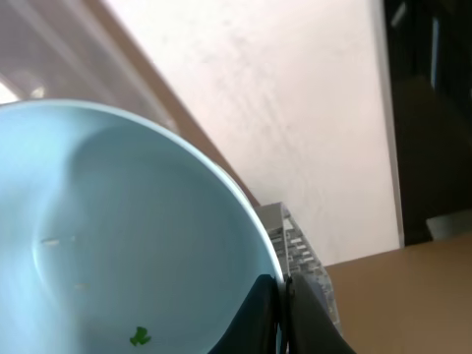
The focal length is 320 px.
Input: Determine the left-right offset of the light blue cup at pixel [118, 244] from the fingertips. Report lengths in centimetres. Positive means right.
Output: -6.3
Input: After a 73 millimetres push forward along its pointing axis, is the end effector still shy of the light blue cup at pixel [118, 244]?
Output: no
